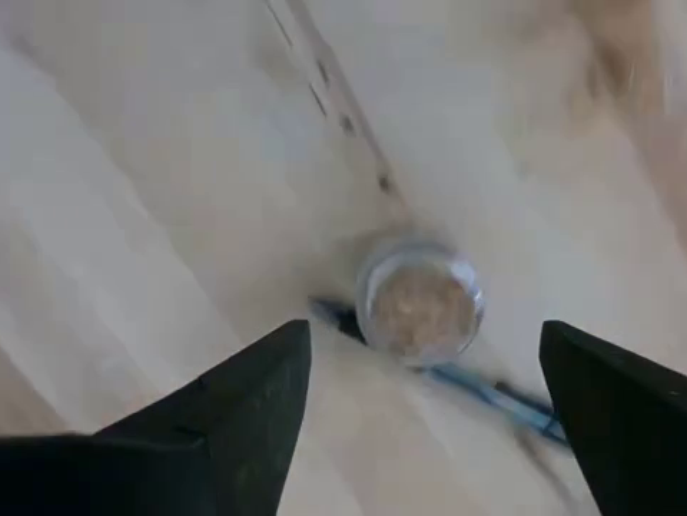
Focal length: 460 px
- please estimate depth for the tiny brown jar located at (418, 300)
A) 33 cm B) 58 cm C) 19 cm D) 104 cm
- C)
